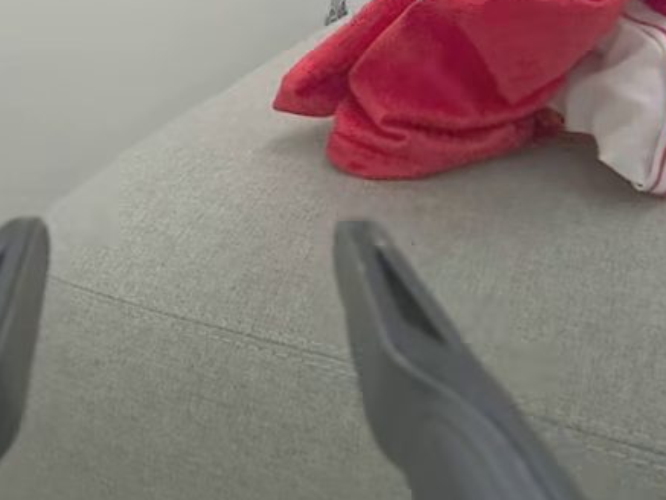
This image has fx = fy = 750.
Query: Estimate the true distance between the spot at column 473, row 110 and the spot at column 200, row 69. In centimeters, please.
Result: Approximately 74.0 cm
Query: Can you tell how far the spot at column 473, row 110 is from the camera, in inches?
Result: Approximately 14.7 in
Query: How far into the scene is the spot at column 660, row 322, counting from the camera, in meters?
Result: Approximately 0.305 m
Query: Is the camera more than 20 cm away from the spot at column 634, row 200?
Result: Yes
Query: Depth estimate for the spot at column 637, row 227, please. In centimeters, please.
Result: Approximately 34.9 cm
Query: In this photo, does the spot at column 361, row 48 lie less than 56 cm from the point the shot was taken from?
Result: Yes
